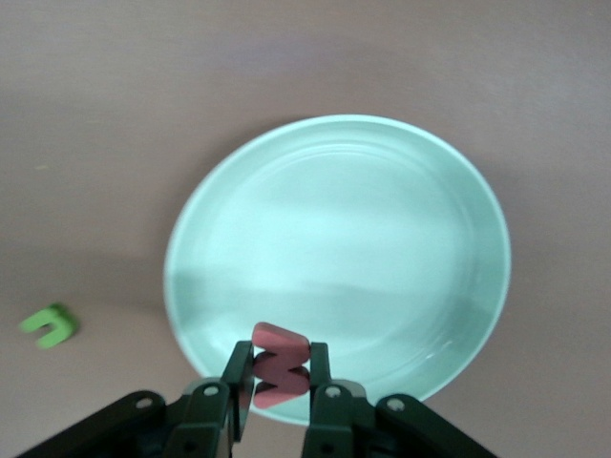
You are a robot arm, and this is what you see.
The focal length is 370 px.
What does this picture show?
A black gripper holds a pinkish-red zigzag-shaped piece over the edge of a pale mint-green plate on a plain greyish-brown surface, with a small green curved piece lying to the left.
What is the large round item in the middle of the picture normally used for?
It is a plate, normally used for serving or holding food.
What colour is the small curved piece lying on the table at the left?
Bright green
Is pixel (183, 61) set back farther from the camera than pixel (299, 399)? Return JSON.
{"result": false}
